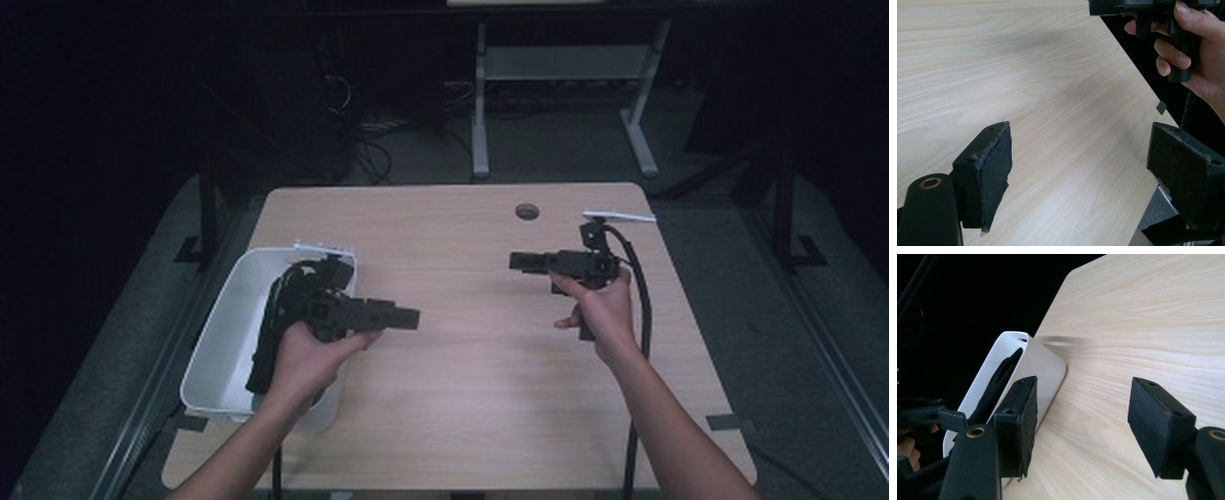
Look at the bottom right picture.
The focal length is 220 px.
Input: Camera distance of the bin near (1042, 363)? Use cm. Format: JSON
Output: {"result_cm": 36.6}
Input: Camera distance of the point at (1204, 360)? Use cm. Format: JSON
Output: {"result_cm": 22.1}
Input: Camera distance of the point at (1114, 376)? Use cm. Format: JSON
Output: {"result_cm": 31.1}
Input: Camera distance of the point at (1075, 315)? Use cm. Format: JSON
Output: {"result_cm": 48.8}
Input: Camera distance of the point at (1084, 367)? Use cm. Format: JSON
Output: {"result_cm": 37.3}
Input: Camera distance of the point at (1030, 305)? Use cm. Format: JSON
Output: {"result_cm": 112.7}
